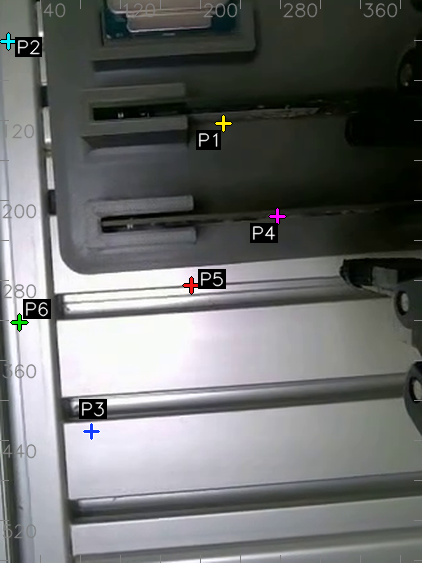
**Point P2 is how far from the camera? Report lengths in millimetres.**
182 millimeters

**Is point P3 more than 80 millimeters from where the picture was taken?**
Yes

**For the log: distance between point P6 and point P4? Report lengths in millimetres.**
103 millimeters

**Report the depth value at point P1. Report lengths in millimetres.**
178 millimeters

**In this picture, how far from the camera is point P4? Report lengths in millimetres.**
175 millimeters

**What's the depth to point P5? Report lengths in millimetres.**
191 millimeters

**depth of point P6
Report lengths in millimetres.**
190 millimeters

